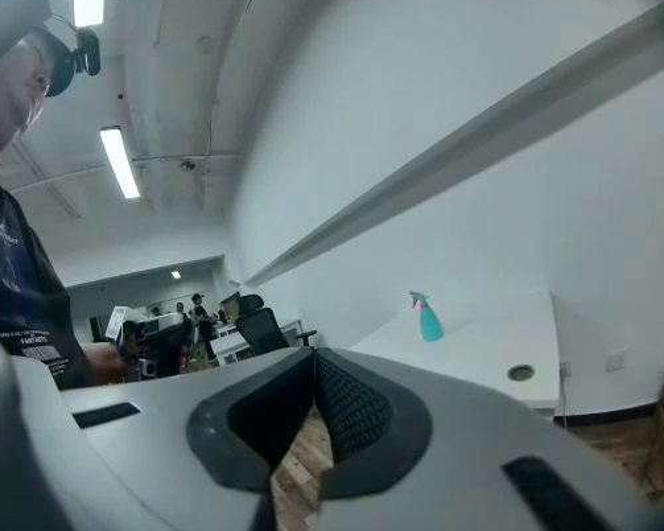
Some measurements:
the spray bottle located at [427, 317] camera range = 735 millimetres.
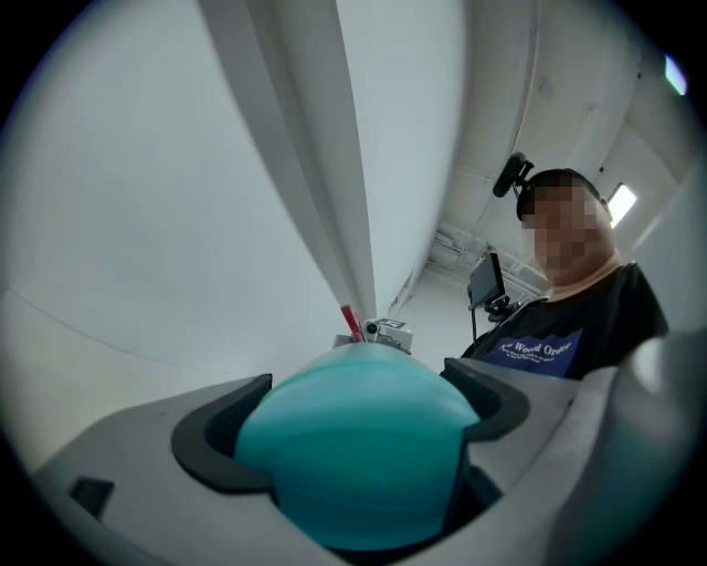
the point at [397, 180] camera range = 543 millimetres.
